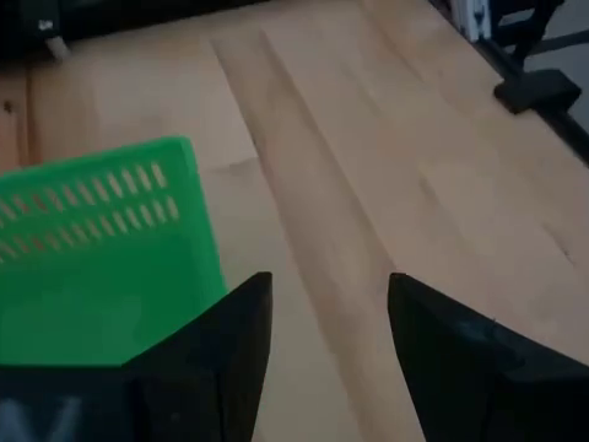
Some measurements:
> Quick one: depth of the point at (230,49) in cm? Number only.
30.8
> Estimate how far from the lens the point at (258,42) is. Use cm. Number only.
31.3
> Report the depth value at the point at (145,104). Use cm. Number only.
27.5
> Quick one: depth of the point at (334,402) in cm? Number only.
17.4
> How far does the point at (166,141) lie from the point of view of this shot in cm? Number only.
18.3
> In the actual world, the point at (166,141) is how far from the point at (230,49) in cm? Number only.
15.8
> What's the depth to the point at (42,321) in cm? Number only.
19.3
